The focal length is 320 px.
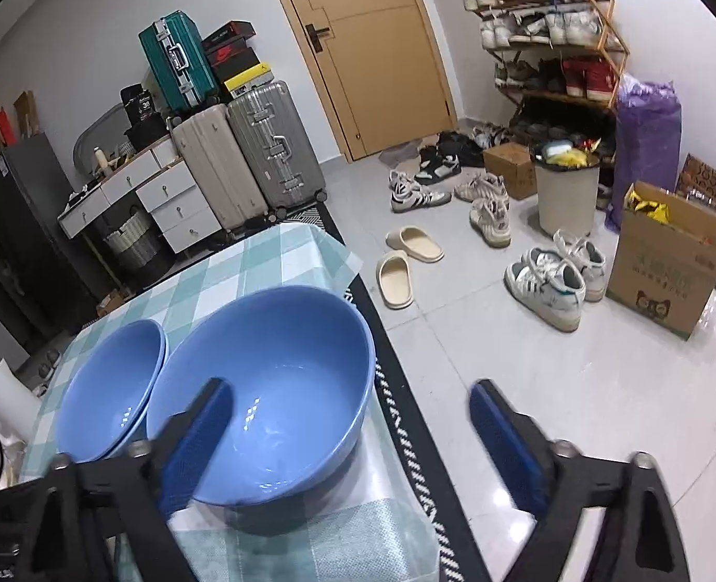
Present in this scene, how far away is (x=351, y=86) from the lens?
81.50 inches

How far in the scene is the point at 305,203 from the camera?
77.04 inches

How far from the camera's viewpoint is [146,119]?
4.551 feet

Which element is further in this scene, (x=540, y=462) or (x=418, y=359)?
(x=418, y=359)

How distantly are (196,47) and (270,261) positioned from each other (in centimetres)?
173.4

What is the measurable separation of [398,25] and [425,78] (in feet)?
1.704

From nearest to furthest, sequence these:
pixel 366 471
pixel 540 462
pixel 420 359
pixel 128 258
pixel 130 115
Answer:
pixel 540 462 → pixel 366 471 → pixel 420 359 → pixel 130 115 → pixel 128 258

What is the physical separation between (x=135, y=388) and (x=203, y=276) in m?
0.282

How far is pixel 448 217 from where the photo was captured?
1388 mm

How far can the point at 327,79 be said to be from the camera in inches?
77.99

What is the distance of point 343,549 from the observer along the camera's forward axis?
17.9 centimetres

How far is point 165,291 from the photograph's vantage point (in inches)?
22.38

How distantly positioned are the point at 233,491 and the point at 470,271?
1049 millimetres

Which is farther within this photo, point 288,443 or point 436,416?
point 436,416

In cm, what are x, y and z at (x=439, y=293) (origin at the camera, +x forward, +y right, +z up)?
(105.6, 27.5, -0.9)

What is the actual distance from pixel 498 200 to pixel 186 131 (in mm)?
1664

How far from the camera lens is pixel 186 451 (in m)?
0.075

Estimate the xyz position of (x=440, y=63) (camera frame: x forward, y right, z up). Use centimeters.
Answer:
(213.4, 70.9, 192.1)

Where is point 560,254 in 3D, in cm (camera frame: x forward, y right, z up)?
(80.2, 59.7, 10.9)

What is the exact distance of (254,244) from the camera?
0.584 m

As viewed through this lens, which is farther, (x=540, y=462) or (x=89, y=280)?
(x=89, y=280)

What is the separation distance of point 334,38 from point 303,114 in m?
0.668

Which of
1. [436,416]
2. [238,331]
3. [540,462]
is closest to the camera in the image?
[540,462]
